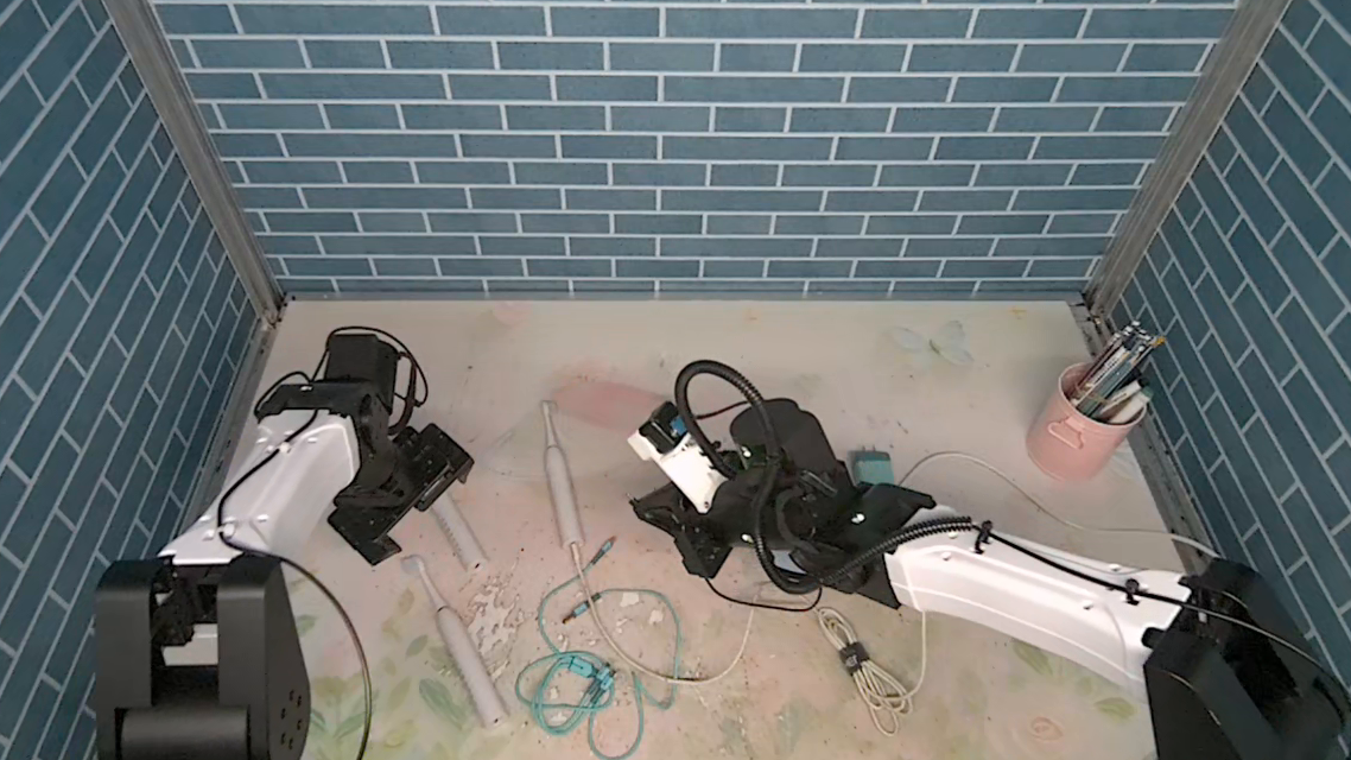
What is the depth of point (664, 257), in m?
1.22
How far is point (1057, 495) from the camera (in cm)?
104.1
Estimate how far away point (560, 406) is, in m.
1.11
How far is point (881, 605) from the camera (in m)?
0.64
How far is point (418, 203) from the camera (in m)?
1.14
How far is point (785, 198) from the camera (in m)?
1.14
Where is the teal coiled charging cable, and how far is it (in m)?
(557, 685), 0.888 m
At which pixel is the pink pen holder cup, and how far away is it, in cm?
(1063, 443), 100.2 cm
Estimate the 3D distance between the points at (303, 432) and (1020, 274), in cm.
101.8
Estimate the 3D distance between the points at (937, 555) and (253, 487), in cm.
44.4
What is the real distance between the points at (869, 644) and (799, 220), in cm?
55.1
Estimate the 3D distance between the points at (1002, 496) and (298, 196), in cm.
96.4
